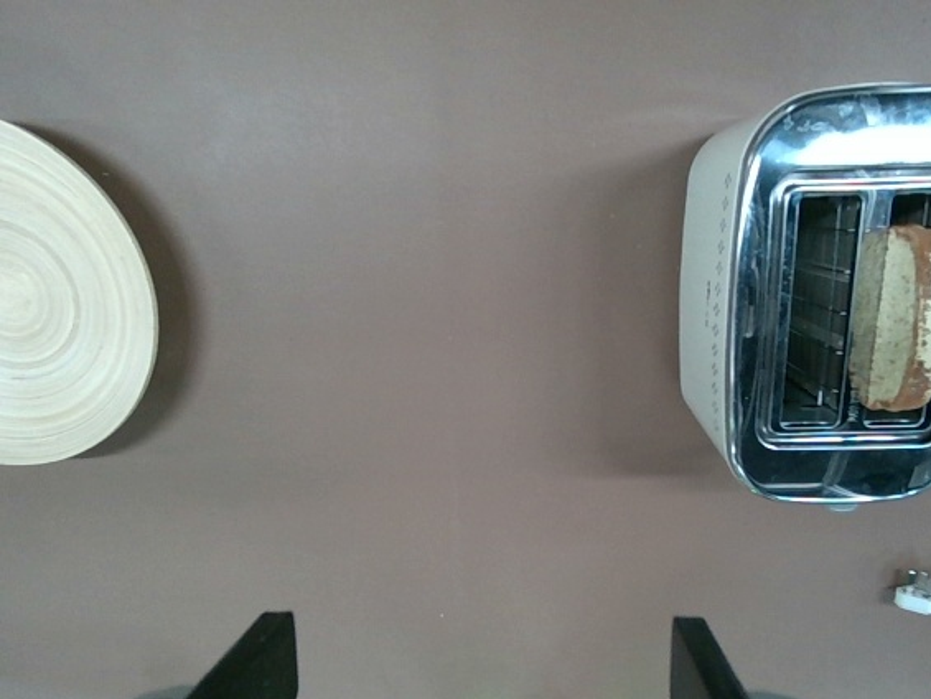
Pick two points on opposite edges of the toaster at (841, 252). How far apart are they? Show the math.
Physical size ≈ 24.4 cm
Edge pixels: (817, 502), (858, 87)
Size in pixels = √((858 - 817)² + (502 - 87)²) = 417 px
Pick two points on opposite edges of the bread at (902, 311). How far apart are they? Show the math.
Physical size ≈ 10.1 cm
Edge pixels: (892, 411), (911, 226)
Size in pixels = √((911 - 892)² + (411 - 226)²) = 186 px
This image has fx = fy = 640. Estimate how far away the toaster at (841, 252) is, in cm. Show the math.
Distance from the camera = focal length · physical size / size in pixels = 640 · 24.4 / 417 = 37.4 cm
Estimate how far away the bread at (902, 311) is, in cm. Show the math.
Distance from the camera = focal length · physical size / size in pixels = 640 · 10.1 / 186 = 34.8 cm
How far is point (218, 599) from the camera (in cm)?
65.4
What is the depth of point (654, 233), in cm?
53.7
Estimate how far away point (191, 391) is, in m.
0.591
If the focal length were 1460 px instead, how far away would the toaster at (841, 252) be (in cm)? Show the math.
Distance from the camera = focal length · physical size / size in pixels = 1460 · 24.4 / 417 = 85.4 cm
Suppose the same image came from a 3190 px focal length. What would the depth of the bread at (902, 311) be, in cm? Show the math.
Distance from the camera = focal length · physical size / size in pixels = 3190 · 10.1 / 186 = 173.2 cm
